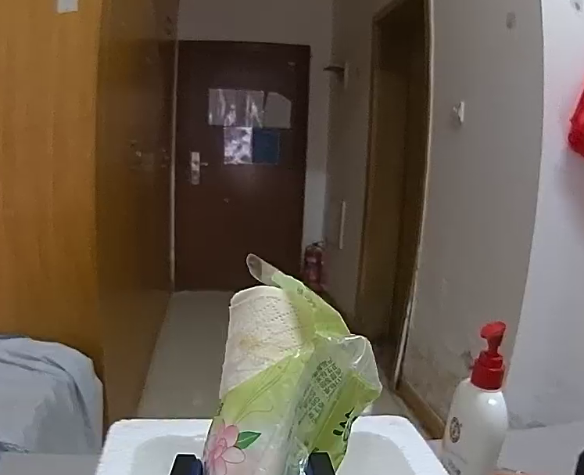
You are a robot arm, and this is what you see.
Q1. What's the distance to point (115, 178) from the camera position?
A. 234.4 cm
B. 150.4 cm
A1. B.

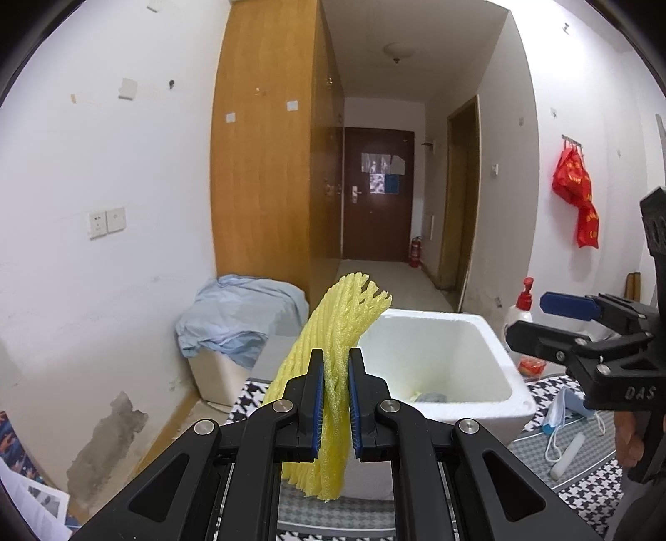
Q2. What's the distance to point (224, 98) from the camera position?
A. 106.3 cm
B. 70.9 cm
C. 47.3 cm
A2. A.

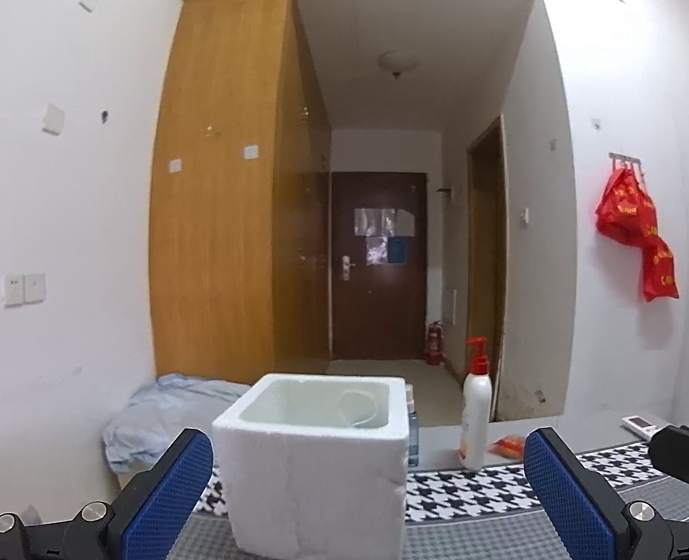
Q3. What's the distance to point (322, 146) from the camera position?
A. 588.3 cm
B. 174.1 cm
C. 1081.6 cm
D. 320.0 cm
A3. D.

